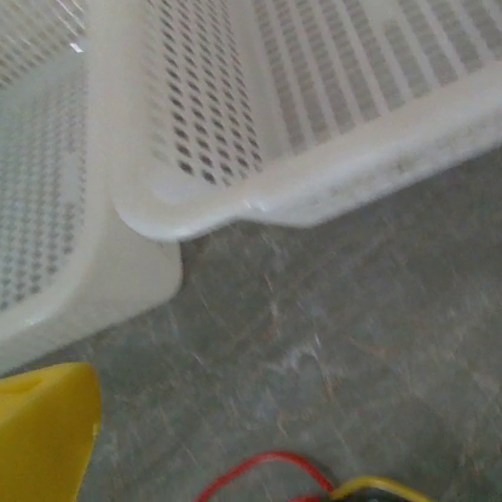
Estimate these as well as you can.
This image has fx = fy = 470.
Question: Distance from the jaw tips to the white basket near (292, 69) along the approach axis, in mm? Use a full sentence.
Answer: In the pointing direction, the distance still to close between the jaws and the white basket near (292, 69) is 258 mm.

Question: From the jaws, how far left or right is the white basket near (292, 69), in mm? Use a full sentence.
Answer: The lateral move that lines the hand up with the white basket near (292, 69) is 19 mm to the left.

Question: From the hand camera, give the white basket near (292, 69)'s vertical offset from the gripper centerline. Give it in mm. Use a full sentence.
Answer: In the wrist view, the vertical jog that puts the tool tip in line with the white basket near (292, 69) is 17 mm up.

